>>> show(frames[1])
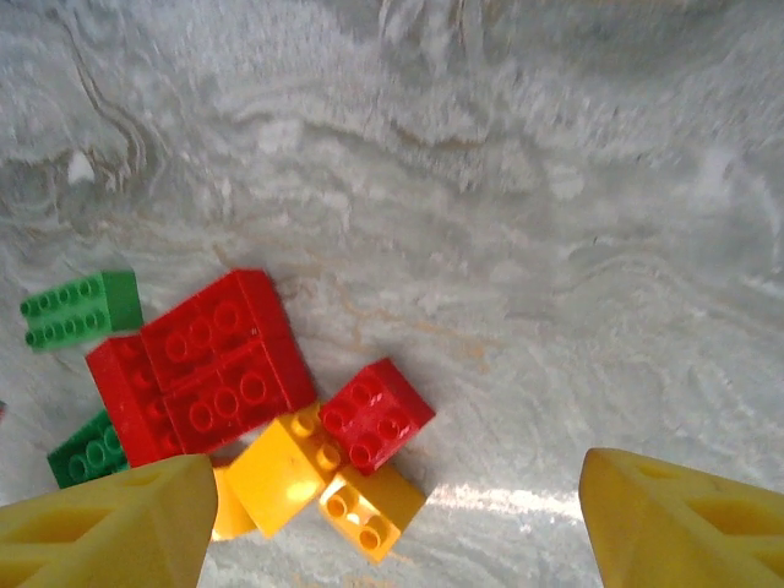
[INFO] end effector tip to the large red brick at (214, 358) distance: 14 centimetres
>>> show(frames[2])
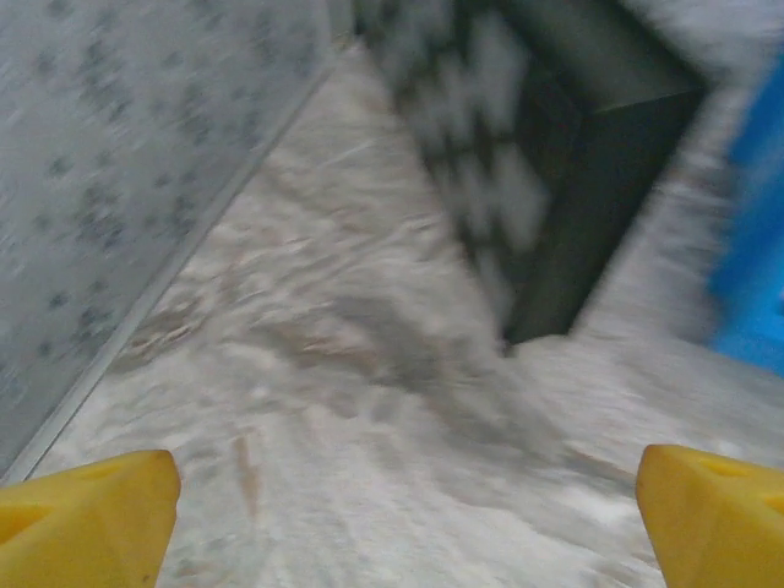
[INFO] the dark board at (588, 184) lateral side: right
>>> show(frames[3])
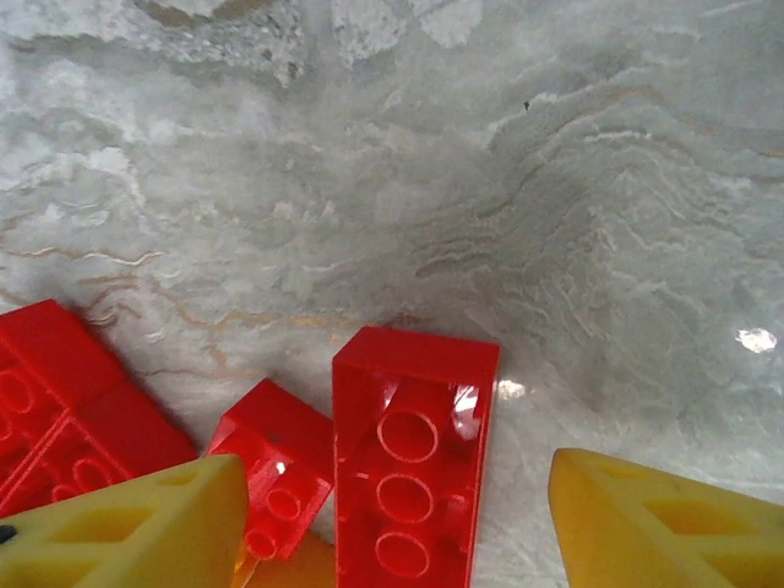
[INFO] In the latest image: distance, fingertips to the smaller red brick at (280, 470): 3 centimetres
